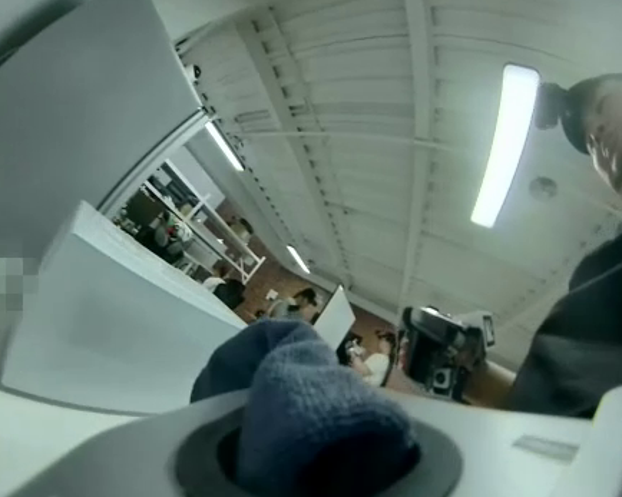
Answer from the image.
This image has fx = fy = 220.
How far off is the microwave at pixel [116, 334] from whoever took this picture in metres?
~0.22 meters.

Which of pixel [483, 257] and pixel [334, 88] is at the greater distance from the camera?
Pixel [483, 257].

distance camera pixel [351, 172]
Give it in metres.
~2.52 meters.

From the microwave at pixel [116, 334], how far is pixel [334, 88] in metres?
~2.25 meters.

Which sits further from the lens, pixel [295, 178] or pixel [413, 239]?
Pixel [295, 178].

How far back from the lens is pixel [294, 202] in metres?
~3.87 meters.

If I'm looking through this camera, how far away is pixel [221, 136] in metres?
~2.57 meters.

